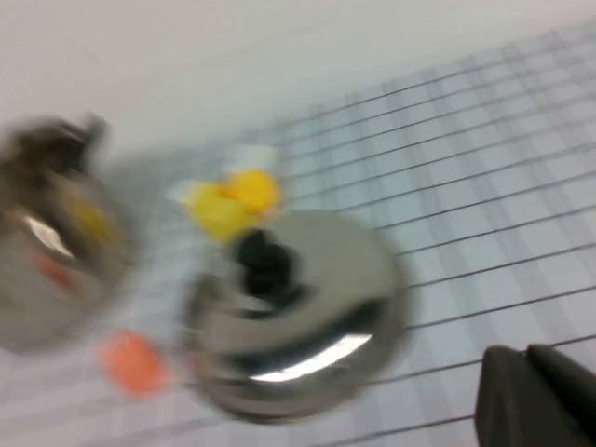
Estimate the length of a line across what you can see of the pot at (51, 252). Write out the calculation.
True size ≈ 22.9 cm
Edges: (66, 122), (66, 338)
Size in the image = 338 − 122 = 216 px
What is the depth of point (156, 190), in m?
0.723
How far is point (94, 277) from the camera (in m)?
0.574
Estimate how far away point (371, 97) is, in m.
0.707
